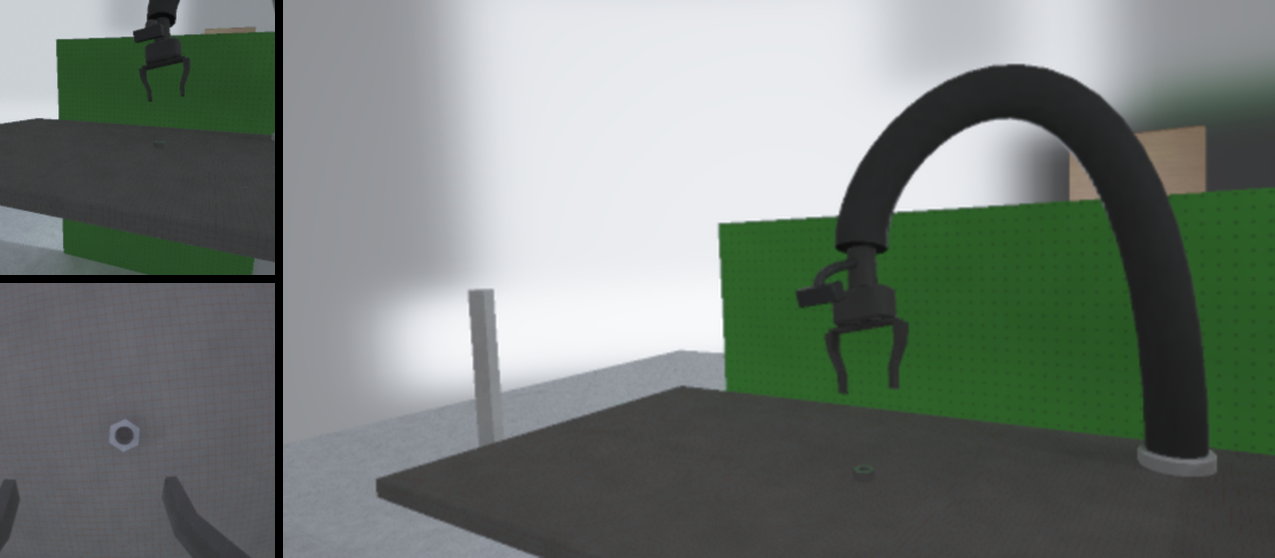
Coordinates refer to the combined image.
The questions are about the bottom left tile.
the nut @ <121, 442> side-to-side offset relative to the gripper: right 3 cm
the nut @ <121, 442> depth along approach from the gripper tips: 10 cm
